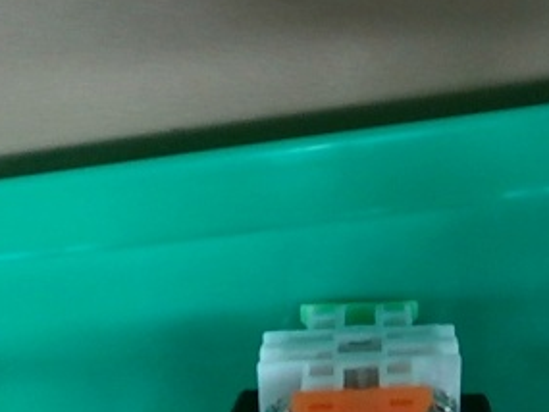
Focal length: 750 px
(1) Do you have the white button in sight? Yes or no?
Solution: No.
(2) the depth at the green tray floor near (x=20, y=337) (cm)? No need to be exact. Digits only.
Solution: 18
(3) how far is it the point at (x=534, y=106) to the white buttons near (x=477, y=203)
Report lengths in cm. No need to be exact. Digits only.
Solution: No white buttons in this image.
